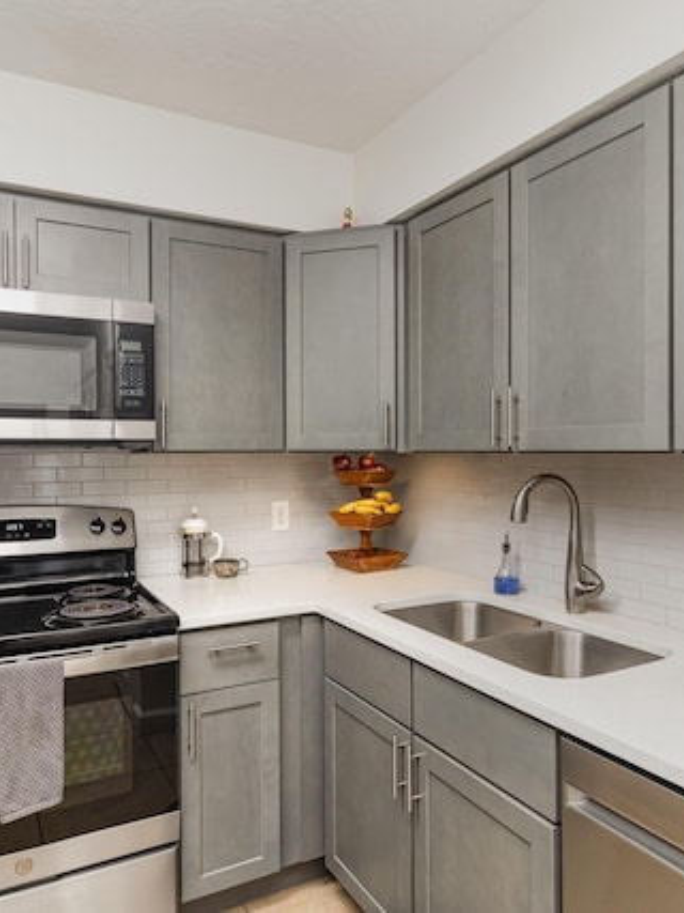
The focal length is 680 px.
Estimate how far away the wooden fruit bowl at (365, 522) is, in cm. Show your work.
Endpoints: (330, 516), (398, 518)
Real size: about 26.7 cm
Size in pixels = sqrt((398 - 330)^2 + (518 - 516)^2) = 68 px
Depth = focal length * real size / size in pixels = 680 * 26.7 / 68 = 267.0 cm
